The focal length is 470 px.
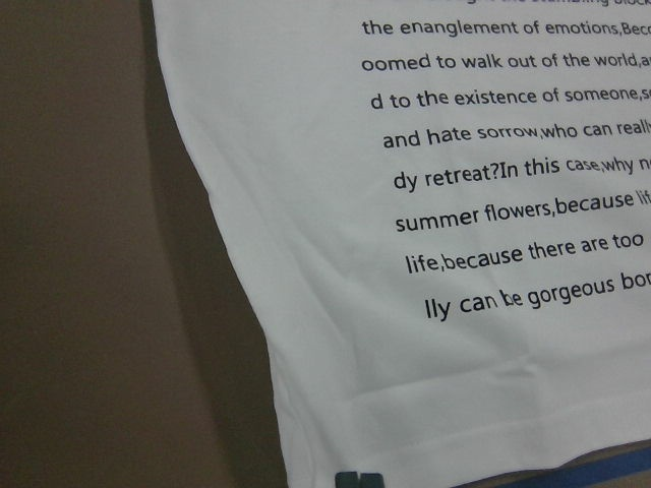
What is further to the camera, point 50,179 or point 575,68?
point 575,68

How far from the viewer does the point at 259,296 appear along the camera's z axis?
0.701 feet

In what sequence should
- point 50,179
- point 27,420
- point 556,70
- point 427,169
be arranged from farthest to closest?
point 556,70 → point 427,169 → point 50,179 → point 27,420

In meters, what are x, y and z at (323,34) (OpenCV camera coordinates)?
(-0.001, -0.114, 0.252)

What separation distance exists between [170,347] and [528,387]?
0.168m

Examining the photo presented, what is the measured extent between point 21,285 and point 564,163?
0.893 feet

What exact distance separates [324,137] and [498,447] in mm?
170

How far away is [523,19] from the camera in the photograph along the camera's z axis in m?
0.280

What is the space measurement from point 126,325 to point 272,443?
8.0 cm

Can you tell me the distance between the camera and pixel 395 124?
0.248m

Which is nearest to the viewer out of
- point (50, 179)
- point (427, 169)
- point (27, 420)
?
point (27, 420)

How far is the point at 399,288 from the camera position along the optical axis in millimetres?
226

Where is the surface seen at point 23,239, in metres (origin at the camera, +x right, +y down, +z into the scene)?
(-0.130, -0.003, 0.203)

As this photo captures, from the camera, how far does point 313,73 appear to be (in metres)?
0.246

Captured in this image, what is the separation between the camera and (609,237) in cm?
25.6

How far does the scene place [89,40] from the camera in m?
0.229

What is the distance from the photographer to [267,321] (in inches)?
8.31

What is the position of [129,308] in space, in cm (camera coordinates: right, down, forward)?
(-8.5, 2.7, 20.4)

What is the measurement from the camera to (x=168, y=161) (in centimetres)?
22.2

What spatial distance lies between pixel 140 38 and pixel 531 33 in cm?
21.9

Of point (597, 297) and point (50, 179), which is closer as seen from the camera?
point (50, 179)

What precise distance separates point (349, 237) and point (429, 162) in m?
0.061
